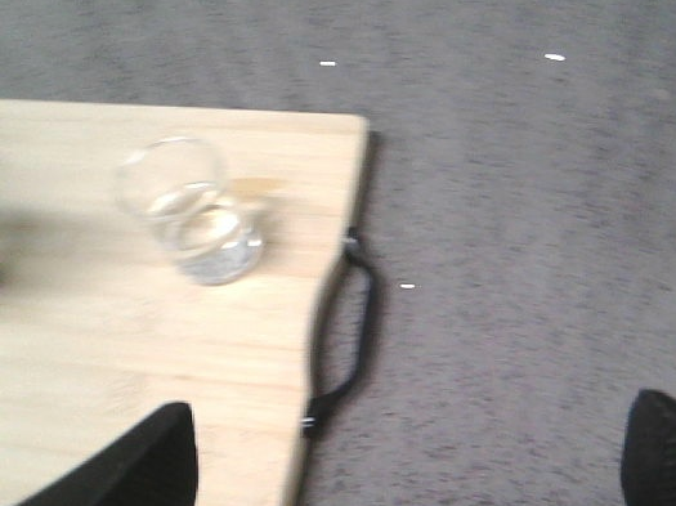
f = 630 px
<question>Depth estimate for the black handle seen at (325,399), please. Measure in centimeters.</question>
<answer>28.5 cm</answer>
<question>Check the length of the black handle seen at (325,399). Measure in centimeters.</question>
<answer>9.8 cm</answer>
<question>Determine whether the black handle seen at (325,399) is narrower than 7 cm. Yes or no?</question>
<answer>Yes</answer>
